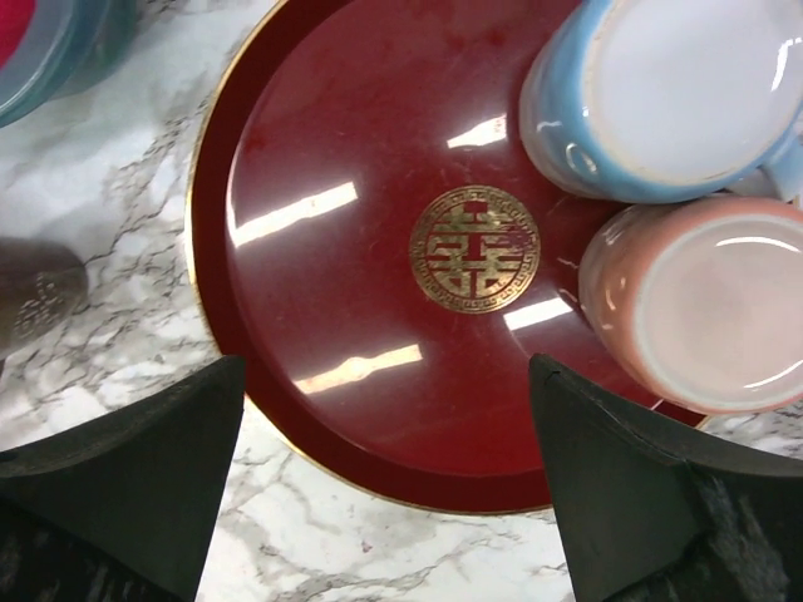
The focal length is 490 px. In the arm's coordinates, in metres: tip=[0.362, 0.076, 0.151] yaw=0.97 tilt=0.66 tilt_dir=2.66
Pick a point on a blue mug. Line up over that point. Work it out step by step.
Blue mug: at (656, 100)
Where the gripper would land: (416, 288)
Offset right in the image ≈ 0.087 m
Offset up in the image ≈ 0.082 m
Image right, in the arm's axes = (cos(yaw), sin(yaw)) = (cos(0.97), sin(0.97)) = (0.565, 0.825)
Image up, in the arm's axes = (-sin(yaw), cos(yaw)) = (-0.825, 0.565)
Move = offset right × image right + offset up × image up = 0.087 × (0.565, 0.825) + 0.082 × (-0.825, 0.565) = (-0.018, 0.118) m
New position = tip + move = (0.362, 0.076) + (-0.018, 0.118) = (0.344, 0.194) m
Distance to move = √((-0.018)² + 0.118²) = 0.119 m
Lined up before the move (within 0.02 m)? 0.119 ≥ 0.02, so no
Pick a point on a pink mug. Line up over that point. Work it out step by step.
Pink mug: at (693, 287)
Where the gripper would land: (416, 288)
Offset right in the image ≈ 0.105 m
Offset up in the image ≈ 0.018 m
Image right, in the arm's axes = (cos(yaw), sin(yaw)) = (cos(0.97), sin(0.97)) = (0.565, 0.825)
Image up, in the arm's axes = (-sin(yaw), cos(yaw)) = (-0.825, 0.565)
Move = offset right × image right + offset up × image up = 0.105 × (0.565, 0.825) + 0.018 × (-0.825, 0.565) = (0.044, 0.097) m
New position = tip + move = (0.362, 0.076) + (0.044, 0.097) = (0.406, 0.173) m
Distance to move = √(0.044² + 0.097²) = 0.107 m
Lined up before the move (within 0.02 m)? 0.107 ≥ 0.02, so no
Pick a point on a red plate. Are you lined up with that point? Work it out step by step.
Red plate: at (378, 222)
Where the gripper would land: (416, 288)
Offset right in the image ≈ -0.021 m
Offset up in the image ≈ 0.038 m
Image right, in the arm's axes = (cos(yaw), sin(yaw)) = (cos(0.97), sin(0.97)) = (0.565, 0.825)
Image up, in the arm's axes = (-sin(yaw), cos(yaw)) = (-0.825, 0.565)
Move = offset right × image right + offset up × image up = -0.021 × (0.565, 0.825) + 0.038 × (-0.825, 0.565) = (-0.043, 0.004) m
New position = tip + move = (0.362, 0.076) + (-0.043, 0.004) = (0.319, 0.080) m
Distance to move = √((-0.043)² + 0.004²) = 0.043 m
Lined up (within 0.02 m)? 0.043 ≥ 0.02, so no
